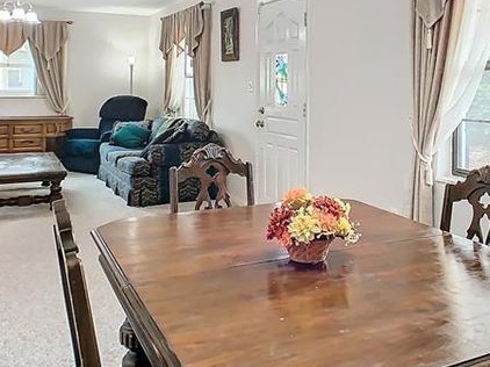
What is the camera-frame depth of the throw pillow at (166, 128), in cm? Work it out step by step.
Edge pixels: (151, 128), (186, 128)
Physical span parallel to the image plane ≈ 39.1 cm
Apparent span = 186 − 151 = 35 px
Focal length ≈ 590 px
Depth = focal length × physical span / apparent span = 590 × 39.1 / 35 = 659.1 cm
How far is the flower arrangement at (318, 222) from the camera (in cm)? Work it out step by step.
Edge pixels: (264, 234), (360, 234)
Physical span parallel to the image plane ≈ 27.5 cm
Apparent span = 360 − 264 = 96 px
Depth = focal length × physical span / apparent span = 590 × 27.5 / 96 = 169.0 cm
